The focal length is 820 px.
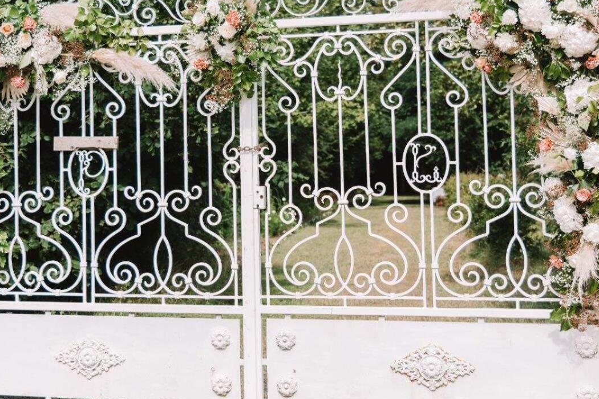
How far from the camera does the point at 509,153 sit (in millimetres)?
9886

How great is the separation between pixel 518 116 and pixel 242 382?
17.7ft

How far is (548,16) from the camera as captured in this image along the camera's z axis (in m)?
4.03

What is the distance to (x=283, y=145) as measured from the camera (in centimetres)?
1249

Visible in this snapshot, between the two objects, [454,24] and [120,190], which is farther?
[120,190]

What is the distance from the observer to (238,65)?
14.9 feet

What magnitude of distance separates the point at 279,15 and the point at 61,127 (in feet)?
13.0

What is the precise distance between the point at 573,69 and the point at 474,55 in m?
0.53

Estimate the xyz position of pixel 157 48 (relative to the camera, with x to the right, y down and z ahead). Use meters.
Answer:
(-0.83, -0.88, 4.74)

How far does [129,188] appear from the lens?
5.07 meters

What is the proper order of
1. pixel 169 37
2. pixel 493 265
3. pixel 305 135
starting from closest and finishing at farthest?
pixel 169 37 < pixel 493 265 < pixel 305 135

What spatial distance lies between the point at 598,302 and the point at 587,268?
198mm

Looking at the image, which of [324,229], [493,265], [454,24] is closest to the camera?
[454,24]

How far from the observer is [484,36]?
418cm

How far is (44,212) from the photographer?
6627mm

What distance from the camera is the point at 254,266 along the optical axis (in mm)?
4564

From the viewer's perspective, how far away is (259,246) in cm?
473

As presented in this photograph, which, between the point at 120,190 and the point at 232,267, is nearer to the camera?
the point at 232,267

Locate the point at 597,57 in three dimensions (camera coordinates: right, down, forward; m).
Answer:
(1.49, -0.71, 4.03)

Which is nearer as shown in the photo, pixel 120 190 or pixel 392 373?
pixel 392 373

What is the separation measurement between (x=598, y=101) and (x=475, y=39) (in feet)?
2.29

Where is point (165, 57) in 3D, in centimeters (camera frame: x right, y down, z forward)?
(-80, -84, 484)

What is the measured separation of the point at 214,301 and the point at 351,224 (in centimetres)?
914
